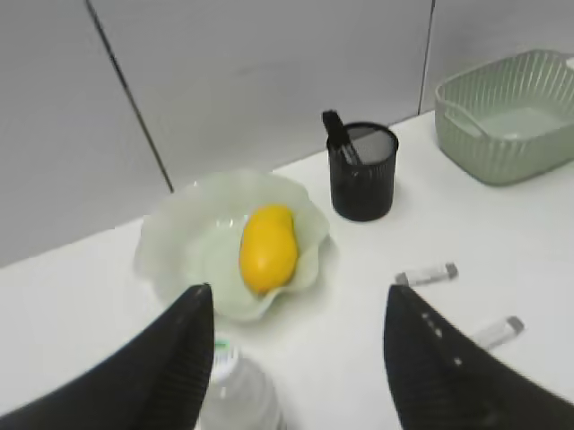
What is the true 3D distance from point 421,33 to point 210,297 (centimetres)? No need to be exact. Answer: 58 centimetres
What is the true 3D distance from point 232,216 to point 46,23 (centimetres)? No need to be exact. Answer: 29 centimetres
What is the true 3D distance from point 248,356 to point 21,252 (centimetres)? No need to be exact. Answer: 33 centimetres
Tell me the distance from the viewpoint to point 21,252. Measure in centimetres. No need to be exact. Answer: 56 centimetres
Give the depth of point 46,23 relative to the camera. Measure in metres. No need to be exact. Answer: 0.41 metres
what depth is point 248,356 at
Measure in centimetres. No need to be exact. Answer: 44 centimetres
